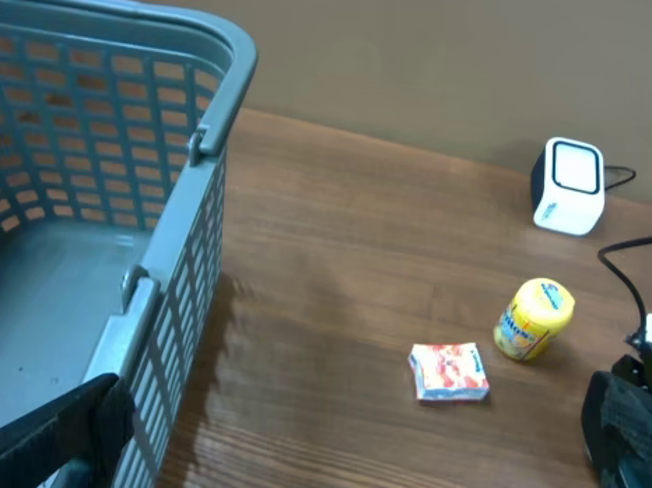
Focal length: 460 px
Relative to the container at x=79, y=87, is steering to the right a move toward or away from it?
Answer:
away from
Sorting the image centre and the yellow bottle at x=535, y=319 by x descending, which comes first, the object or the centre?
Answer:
the object
